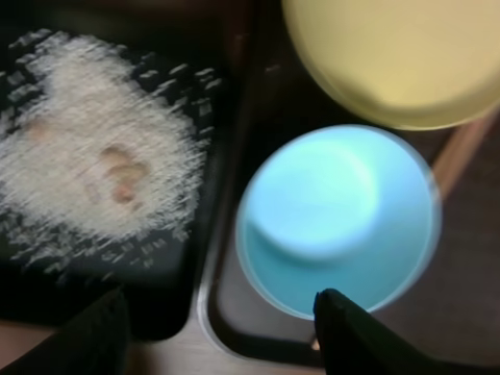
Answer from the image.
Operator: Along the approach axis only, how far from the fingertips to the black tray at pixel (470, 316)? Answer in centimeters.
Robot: 12.9
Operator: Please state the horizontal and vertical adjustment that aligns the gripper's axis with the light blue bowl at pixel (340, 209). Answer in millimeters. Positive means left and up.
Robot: [-86, -47]
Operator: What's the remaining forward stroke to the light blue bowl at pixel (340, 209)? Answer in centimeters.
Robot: 13.8
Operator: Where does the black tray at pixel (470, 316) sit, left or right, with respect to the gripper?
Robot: right
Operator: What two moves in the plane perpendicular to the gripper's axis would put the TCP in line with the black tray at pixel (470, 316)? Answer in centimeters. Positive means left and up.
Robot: [-20.5, -14.2]
